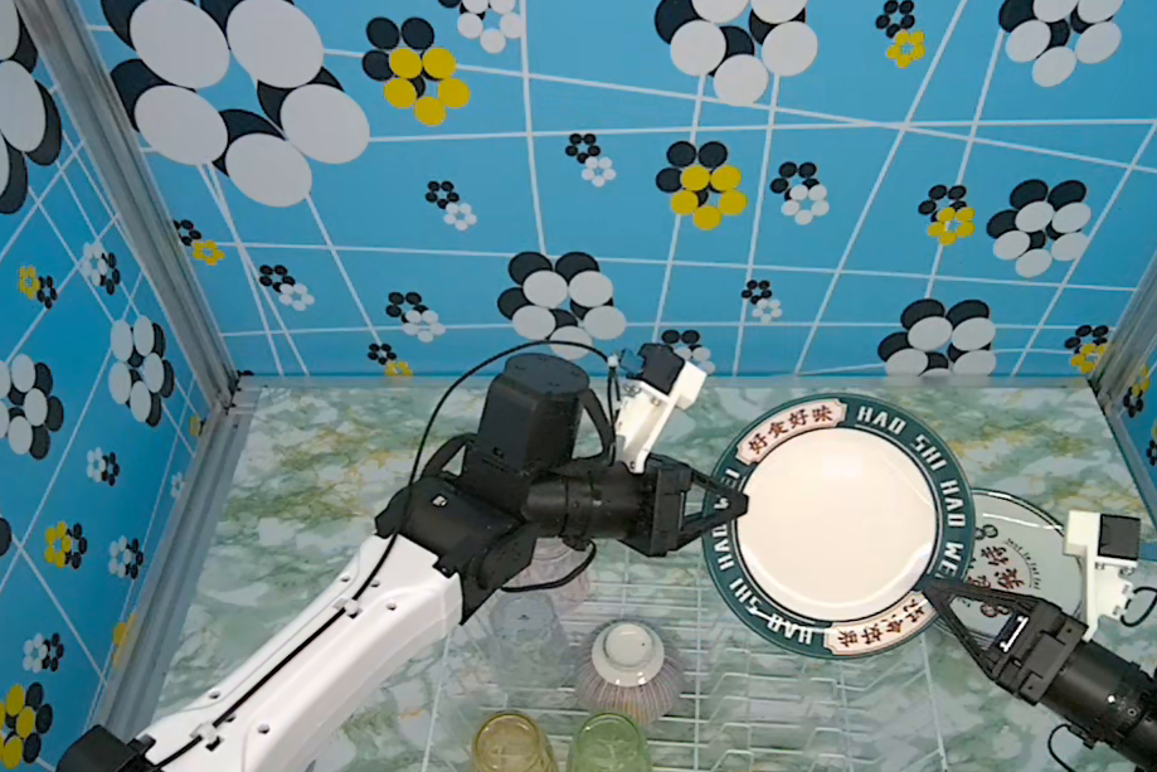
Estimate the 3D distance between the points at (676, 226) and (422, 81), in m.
0.327
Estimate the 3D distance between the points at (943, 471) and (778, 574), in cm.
14.4
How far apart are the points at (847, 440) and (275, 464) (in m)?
0.746
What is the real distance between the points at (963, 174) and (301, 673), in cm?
89.5
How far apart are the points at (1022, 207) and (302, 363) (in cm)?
92.4
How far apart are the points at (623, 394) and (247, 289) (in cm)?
69.7
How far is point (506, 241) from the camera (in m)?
1.107
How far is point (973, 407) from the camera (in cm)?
119.7
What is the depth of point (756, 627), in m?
0.702
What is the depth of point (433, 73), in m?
0.947
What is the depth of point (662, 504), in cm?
64.0
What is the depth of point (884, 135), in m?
1.001
